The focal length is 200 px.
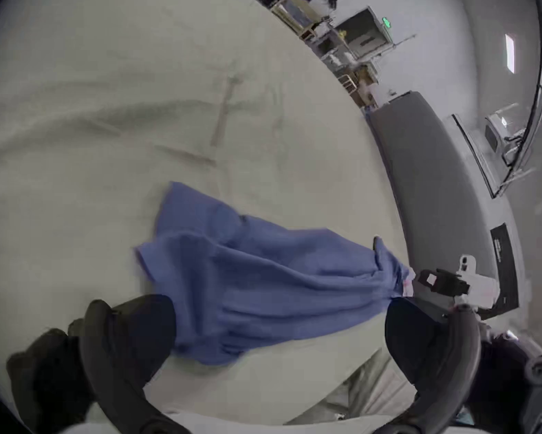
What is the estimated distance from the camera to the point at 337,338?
11.07 inches

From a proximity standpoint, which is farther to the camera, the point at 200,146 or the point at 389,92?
the point at 389,92

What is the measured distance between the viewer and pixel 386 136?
3.789 feet

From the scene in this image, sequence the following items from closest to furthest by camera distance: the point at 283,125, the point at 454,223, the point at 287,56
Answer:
the point at 283,125, the point at 287,56, the point at 454,223

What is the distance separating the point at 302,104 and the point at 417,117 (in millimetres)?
1144

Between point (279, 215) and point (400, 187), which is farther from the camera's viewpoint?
point (400, 187)

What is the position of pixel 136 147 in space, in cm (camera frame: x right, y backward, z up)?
(-12.5, -14.6, 6.1)

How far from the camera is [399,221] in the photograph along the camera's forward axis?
0.94m

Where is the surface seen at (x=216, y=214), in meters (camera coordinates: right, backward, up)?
(-0.054, -0.188, 0.002)

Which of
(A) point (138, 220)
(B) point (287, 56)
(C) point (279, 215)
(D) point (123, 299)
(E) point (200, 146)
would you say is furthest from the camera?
(B) point (287, 56)

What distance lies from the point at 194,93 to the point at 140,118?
0.287ft

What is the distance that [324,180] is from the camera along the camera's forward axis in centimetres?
39.7

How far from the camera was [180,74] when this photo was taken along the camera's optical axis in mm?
196

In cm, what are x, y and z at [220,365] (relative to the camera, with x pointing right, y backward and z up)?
(-4.8, -14.6, -13.9)

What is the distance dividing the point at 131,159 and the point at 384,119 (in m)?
1.58

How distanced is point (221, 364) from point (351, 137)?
822 millimetres

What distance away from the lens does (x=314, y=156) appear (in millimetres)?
393

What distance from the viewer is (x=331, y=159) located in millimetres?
463

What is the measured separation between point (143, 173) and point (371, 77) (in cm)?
676.6

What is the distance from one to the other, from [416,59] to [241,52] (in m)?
7.75

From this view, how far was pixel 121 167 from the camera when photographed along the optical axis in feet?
0.44

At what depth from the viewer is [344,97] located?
97.5 centimetres

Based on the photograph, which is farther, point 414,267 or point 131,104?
point 414,267
